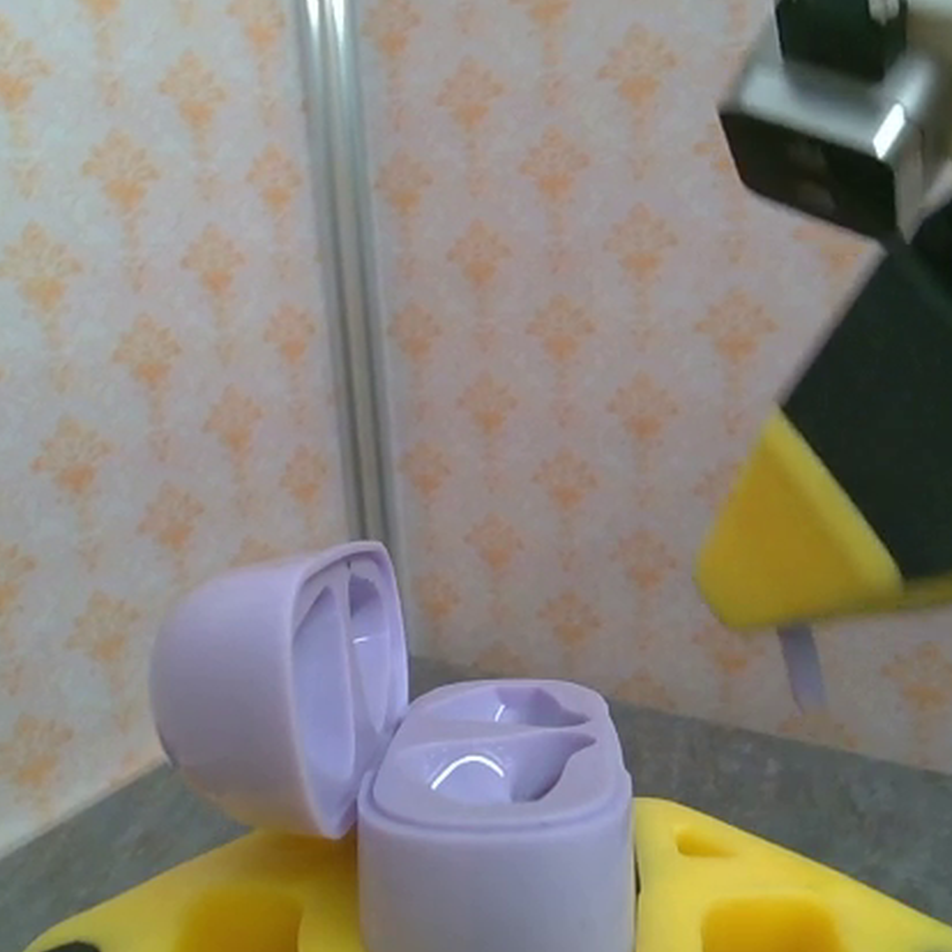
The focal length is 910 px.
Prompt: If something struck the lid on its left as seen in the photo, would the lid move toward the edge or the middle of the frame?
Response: the middle

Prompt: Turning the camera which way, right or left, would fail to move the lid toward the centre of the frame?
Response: right

